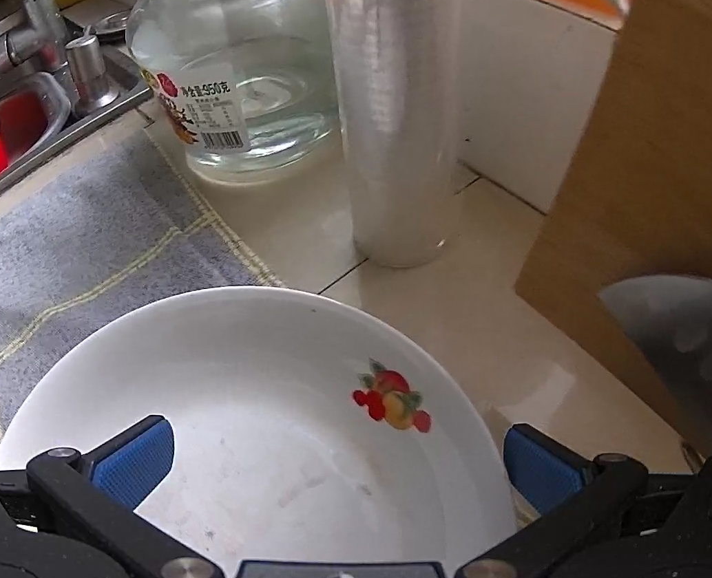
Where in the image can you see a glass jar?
[235,74]

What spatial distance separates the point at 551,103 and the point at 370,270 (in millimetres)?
112

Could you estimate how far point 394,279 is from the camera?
229 mm

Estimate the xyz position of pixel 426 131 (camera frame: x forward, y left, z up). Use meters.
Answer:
(0.181, -0.026, 0.058)

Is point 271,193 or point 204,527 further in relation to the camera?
point 271,193

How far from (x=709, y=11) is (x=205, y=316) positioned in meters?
0.184

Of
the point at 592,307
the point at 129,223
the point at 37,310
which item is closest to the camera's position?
the point at 592,307

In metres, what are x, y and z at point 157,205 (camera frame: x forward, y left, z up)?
(0.264, 0.108, 0.046)

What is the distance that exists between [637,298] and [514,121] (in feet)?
0.457

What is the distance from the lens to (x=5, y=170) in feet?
1.029

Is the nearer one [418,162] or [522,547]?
[522,547]

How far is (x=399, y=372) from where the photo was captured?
0.555 ft

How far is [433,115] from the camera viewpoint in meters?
0.177

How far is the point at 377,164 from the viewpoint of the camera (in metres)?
0.197

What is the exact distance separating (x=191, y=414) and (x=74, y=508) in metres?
0.120

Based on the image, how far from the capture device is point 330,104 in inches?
10.64

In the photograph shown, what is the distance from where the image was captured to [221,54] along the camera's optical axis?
0.685 ft

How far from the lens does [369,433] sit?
0.566 ft
